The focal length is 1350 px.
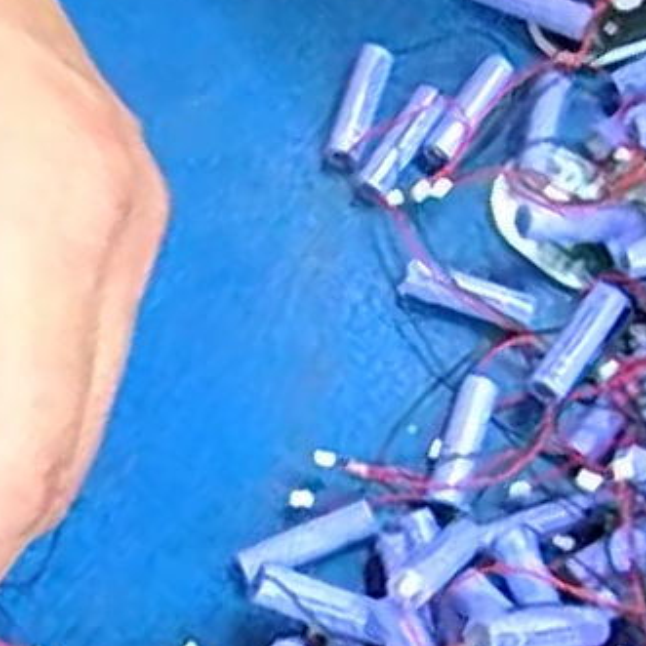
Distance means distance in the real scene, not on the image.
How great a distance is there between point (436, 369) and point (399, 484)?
4.8cm

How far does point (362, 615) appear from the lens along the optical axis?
1.460ft

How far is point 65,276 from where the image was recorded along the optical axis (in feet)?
0.53

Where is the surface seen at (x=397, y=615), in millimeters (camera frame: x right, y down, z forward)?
(24, 95, 436)

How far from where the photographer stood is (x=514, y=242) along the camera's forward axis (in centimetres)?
52.9

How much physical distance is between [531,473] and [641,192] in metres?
0.11

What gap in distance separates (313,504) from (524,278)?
0.12 m

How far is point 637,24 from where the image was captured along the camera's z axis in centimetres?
55.4

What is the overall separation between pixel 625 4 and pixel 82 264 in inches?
17.30

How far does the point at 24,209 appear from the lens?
0.512 ft

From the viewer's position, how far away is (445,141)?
0.53m

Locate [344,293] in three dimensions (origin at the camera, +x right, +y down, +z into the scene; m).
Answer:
(0.008, -0.011, 0.518)

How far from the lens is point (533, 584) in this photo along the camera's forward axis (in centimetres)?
44.4

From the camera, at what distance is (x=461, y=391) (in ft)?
1.63

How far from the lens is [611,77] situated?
21.56 inches

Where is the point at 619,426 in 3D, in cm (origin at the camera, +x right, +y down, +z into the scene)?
(10.7, 3.7, 48.4)
